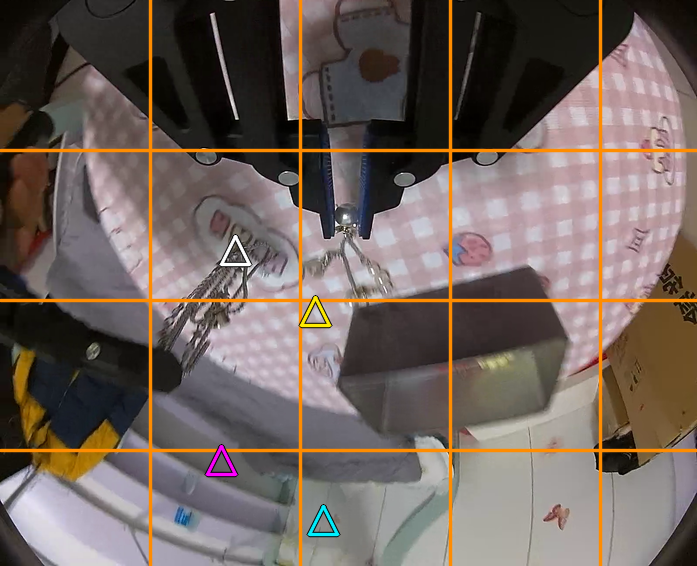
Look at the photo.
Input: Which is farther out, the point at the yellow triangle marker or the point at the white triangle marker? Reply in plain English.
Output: That would be the point at the yellow triangle marker.
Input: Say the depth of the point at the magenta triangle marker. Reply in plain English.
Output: The point at the magenta triangle marker sits about 1301 millimeters away.
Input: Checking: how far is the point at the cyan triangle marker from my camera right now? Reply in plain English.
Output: About 1225 millimeters.
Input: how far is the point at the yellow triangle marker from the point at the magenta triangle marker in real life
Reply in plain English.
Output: 1647 millimeters
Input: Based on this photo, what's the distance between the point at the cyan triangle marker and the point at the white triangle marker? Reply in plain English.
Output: Around 1742 millimeters.
